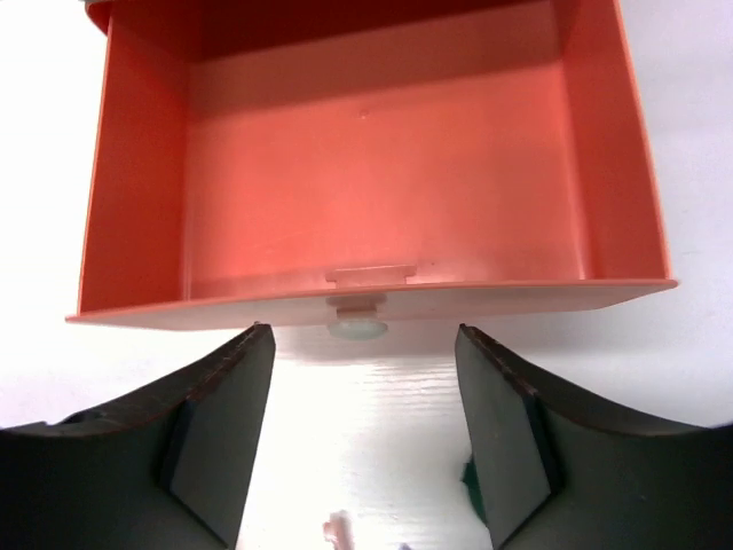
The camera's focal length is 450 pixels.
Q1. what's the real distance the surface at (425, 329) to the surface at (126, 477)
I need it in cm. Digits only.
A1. 20.5

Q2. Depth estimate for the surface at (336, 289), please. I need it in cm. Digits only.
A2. 13.0

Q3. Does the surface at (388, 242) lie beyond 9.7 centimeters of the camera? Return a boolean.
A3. true

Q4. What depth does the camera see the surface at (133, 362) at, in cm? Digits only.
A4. 28.4

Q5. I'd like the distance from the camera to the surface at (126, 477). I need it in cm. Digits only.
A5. 6.1

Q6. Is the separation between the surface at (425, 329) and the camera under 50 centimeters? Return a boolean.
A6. true

